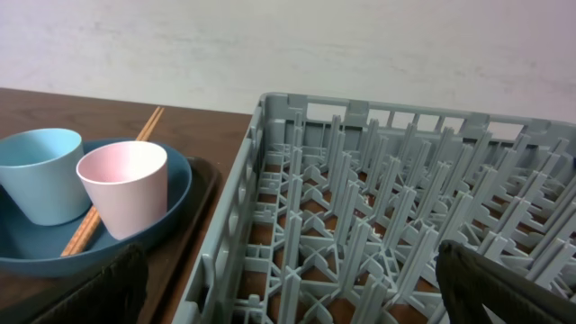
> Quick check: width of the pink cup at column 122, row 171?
Just about 2.8 inches.
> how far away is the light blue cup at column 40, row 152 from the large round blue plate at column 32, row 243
Looks like 3.7 inches.
